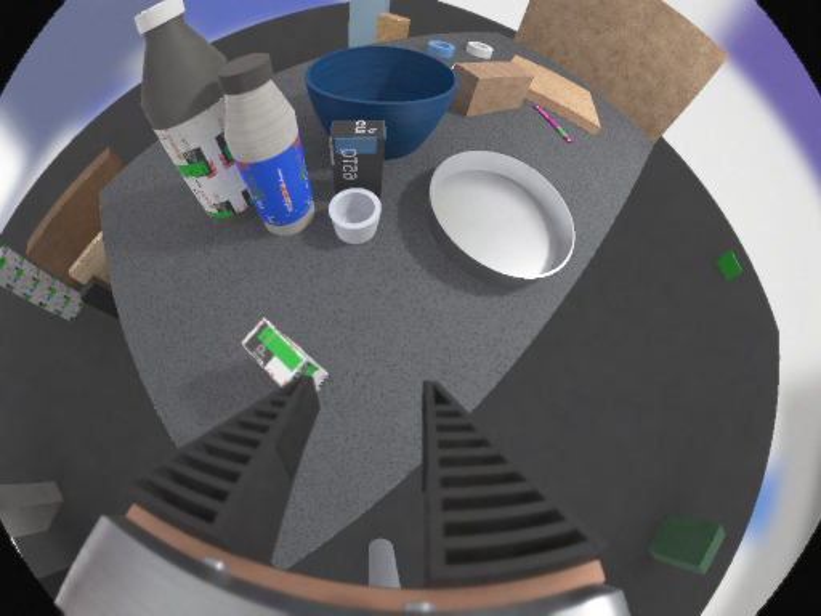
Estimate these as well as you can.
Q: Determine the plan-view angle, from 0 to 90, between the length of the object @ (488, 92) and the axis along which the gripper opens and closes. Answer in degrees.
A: 37
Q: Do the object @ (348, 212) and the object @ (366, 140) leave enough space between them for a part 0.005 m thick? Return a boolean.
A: True
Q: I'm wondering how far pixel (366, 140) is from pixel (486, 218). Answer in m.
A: 0.131
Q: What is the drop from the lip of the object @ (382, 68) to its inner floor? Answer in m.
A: 0.078
